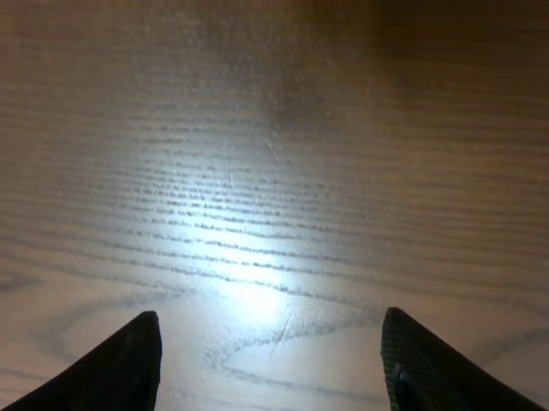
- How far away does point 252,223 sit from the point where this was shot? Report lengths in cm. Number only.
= 17.7
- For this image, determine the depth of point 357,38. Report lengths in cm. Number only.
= 14.4
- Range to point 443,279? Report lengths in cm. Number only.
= 18.3
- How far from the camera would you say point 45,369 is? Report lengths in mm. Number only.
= 222
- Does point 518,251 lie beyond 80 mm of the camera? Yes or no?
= yes
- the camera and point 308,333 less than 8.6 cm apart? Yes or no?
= no
